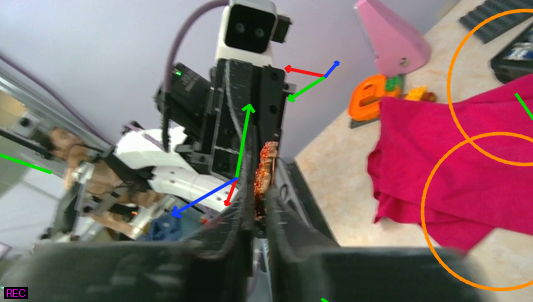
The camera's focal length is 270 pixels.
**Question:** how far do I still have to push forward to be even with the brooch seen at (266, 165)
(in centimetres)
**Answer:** 1.0 cm

